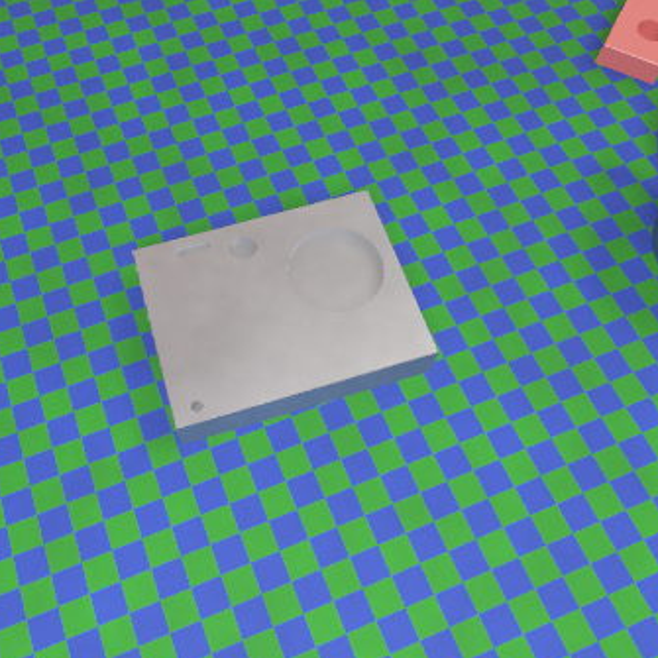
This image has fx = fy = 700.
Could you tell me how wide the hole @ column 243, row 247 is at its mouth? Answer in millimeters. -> 15
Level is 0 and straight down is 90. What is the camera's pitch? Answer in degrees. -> 65
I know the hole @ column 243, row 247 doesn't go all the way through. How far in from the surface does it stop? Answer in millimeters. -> 7
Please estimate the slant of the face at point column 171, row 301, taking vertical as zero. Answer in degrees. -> 90
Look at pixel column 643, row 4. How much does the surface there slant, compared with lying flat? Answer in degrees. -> 0
